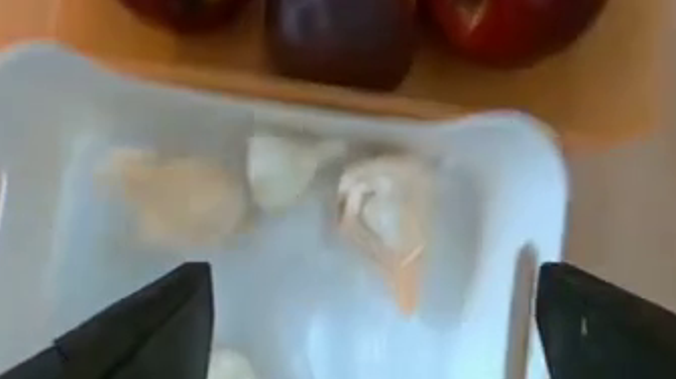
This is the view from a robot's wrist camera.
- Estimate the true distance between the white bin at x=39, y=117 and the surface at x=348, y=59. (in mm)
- About 112 millimeters
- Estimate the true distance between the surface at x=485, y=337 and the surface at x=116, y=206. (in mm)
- About 162 millimeters
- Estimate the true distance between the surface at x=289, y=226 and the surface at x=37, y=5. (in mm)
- About 151 millimeters
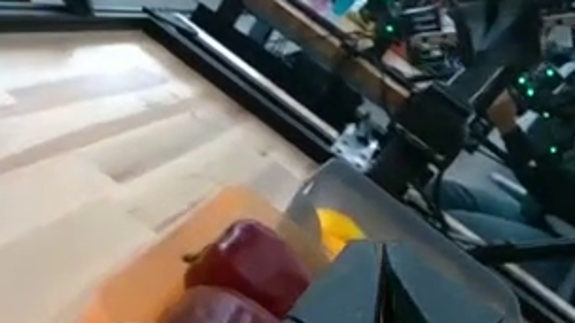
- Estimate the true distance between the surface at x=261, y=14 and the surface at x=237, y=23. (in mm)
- About 134 millimeters
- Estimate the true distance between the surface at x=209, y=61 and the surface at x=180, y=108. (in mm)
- About 155 millimeters
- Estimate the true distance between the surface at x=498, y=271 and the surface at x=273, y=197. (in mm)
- About 338 millimeters
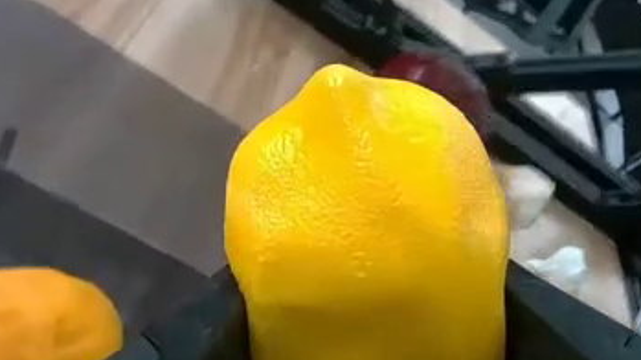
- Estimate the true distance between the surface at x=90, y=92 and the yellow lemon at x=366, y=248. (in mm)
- About 154 millimeters
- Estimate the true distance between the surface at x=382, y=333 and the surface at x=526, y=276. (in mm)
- About 26 millimeters
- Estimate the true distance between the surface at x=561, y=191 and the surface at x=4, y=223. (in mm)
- About 420 millimeters
